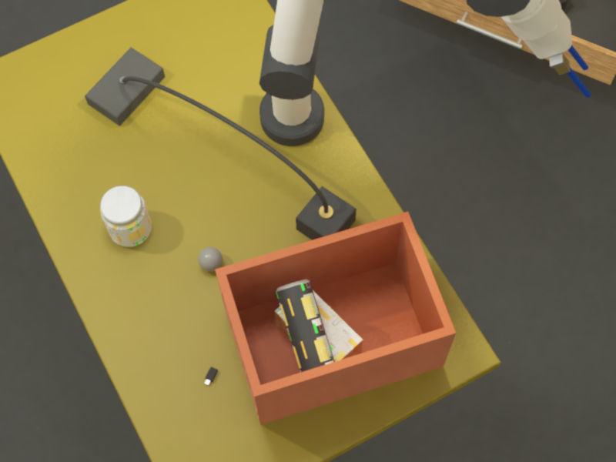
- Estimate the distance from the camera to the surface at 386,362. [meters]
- 1.57 m
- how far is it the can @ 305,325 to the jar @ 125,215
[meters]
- 0.35 m
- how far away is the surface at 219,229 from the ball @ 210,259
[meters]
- 0.08 m
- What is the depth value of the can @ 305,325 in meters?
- 1.58 m
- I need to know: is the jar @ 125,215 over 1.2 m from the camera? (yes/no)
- yes
